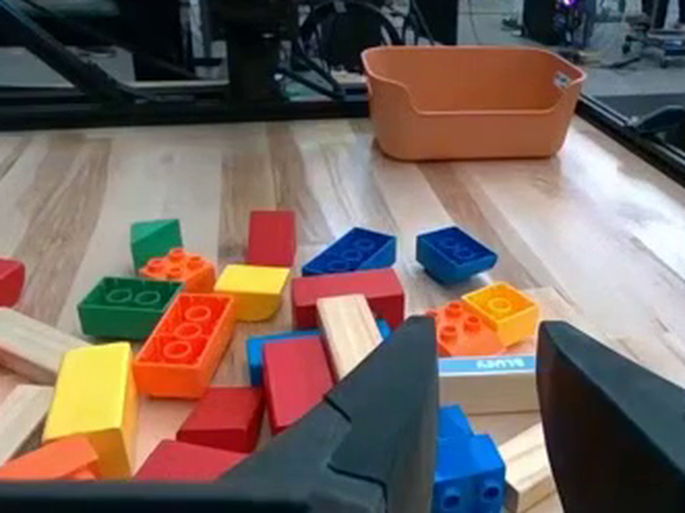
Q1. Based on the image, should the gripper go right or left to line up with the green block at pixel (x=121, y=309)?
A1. Left.

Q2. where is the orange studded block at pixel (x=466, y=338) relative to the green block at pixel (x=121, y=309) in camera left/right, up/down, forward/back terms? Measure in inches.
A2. Right 7.2 inches, then down 0.6 inches, then back 0.1 inches.

